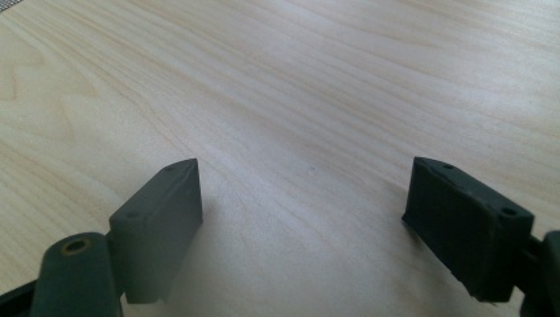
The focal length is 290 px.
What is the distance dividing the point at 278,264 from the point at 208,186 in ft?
0.127

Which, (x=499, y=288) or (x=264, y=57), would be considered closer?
(x=499, y=288)

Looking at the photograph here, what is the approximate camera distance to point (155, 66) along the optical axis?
0.462 ft

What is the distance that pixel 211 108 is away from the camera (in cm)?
12.8

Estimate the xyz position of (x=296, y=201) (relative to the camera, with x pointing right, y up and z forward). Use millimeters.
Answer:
(6, -16, 106)

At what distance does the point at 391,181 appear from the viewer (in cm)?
11.0

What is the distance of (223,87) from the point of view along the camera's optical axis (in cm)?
13.4

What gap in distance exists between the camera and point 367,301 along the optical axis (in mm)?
90

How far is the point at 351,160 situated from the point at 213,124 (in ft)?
0.197

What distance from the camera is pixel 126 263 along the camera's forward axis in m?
0.060

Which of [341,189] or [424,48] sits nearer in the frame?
[341,189]

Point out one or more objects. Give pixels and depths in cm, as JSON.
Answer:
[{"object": "counter", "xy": [297, 86], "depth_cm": 13.4}]

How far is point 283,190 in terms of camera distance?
0.108 meters

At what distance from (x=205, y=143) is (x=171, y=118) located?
0.021 metres

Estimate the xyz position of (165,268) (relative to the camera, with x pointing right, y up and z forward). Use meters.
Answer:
(-0.027, -0.026, 0.068)

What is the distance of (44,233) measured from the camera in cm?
10.1

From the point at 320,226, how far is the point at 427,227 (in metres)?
0.035
